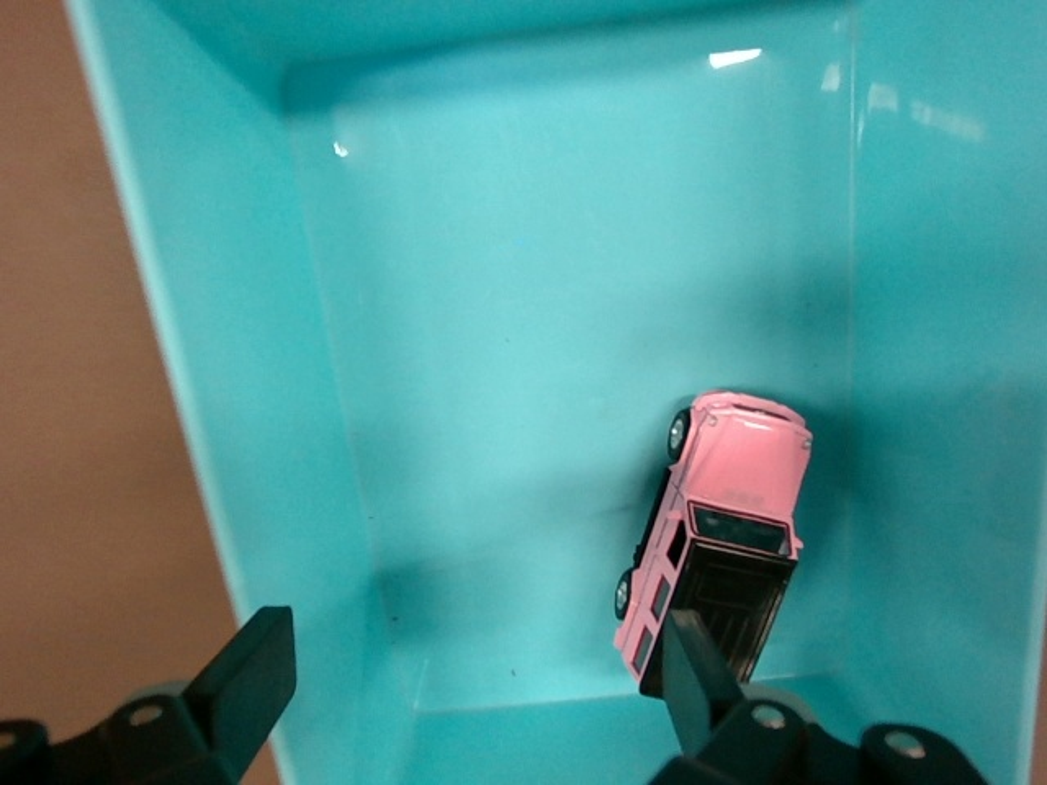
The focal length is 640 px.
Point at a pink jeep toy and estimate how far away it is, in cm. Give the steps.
Location: (717, 551)
Edges: (647, 527), (790, 575)
Size in pixels = sqrt((790 - 647)^2 + (575 - 527)^2) = 151 px
Real size ≈ 6.2 cm
Distance from the camera = focal length * real size / size in pixels = 640 * 6.2 / 151 = 26.3 cm
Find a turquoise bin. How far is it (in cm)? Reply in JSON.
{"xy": [455, 241], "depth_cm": 25.9}
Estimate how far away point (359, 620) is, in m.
0.275
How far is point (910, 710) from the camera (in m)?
0.257
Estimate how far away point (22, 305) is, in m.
0.270
